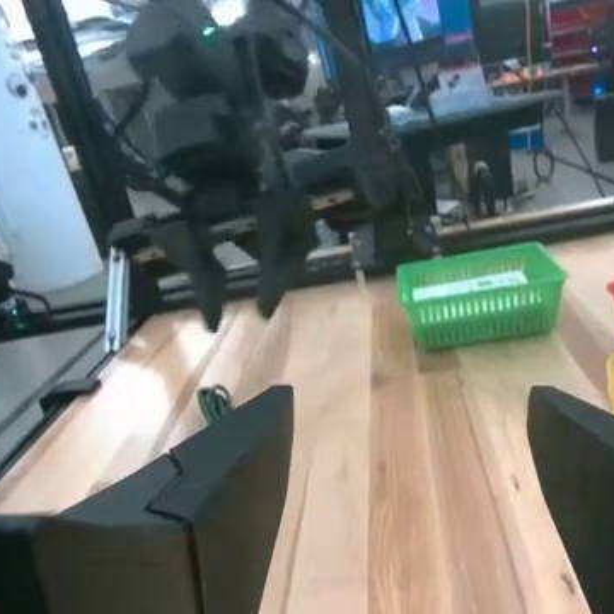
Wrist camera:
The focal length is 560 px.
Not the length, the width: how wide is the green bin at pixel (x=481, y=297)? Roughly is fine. 14 cm
